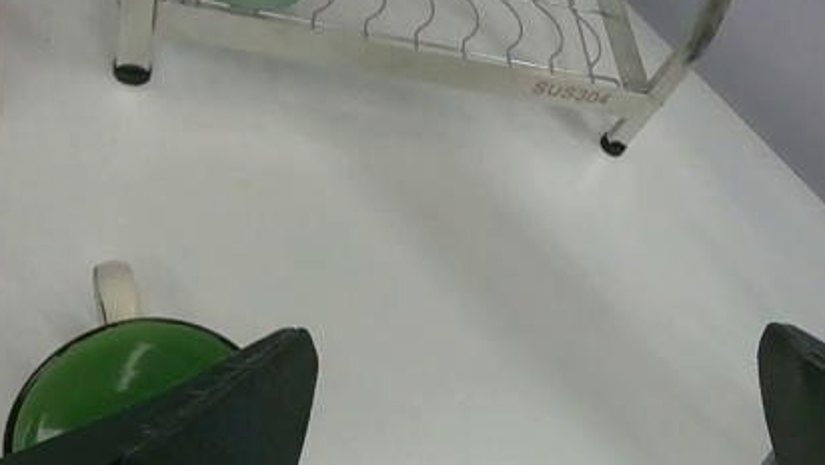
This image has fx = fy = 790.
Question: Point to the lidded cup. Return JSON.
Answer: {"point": null}

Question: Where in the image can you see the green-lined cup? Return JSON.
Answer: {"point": [111, 377]}

